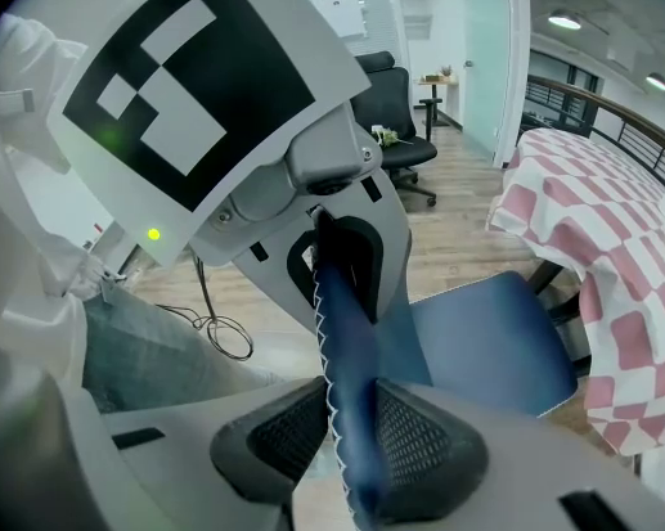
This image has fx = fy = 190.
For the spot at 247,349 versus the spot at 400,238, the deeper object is the spot at 247,349.
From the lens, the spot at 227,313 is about 122 cm away.
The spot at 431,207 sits 134 cm from the camera.
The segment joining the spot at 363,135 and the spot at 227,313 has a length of 139 cm.
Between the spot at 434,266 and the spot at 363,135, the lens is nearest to the spot at 363,135.
